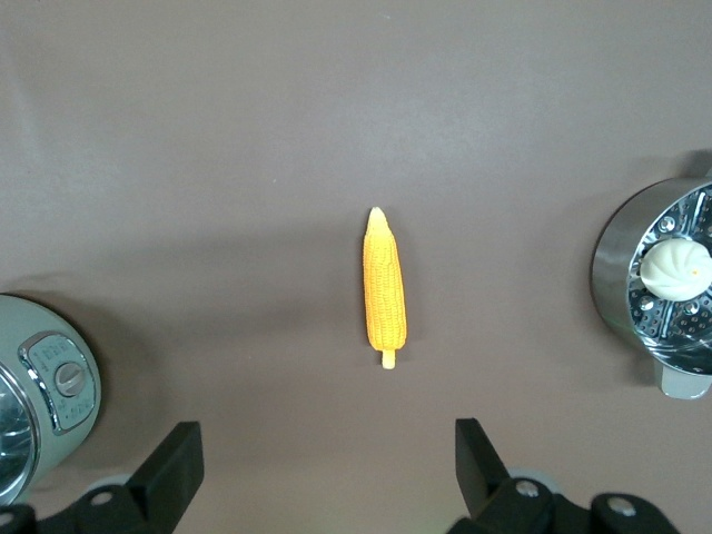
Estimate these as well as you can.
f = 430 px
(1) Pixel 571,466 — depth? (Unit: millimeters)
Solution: 625
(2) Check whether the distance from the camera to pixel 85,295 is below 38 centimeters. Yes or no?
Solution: No
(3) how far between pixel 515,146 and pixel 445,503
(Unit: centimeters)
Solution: 51.7
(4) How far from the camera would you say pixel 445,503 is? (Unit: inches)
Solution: 25.1
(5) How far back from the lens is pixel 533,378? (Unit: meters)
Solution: 0.596
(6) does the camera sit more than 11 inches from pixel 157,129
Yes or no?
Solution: Yes
